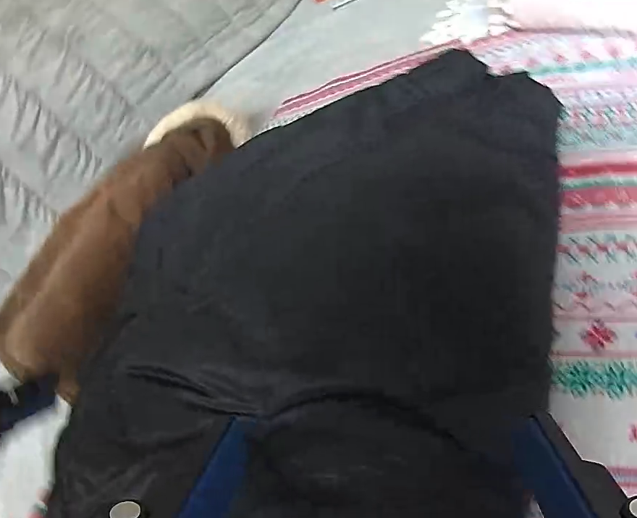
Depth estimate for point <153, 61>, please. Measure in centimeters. 88.4 cm
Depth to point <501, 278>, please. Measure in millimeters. 159 mm
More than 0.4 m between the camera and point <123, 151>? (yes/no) Yes
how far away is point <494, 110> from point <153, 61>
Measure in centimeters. 89.0 cm
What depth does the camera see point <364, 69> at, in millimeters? 531 mm
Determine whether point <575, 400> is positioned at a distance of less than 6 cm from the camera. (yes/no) No
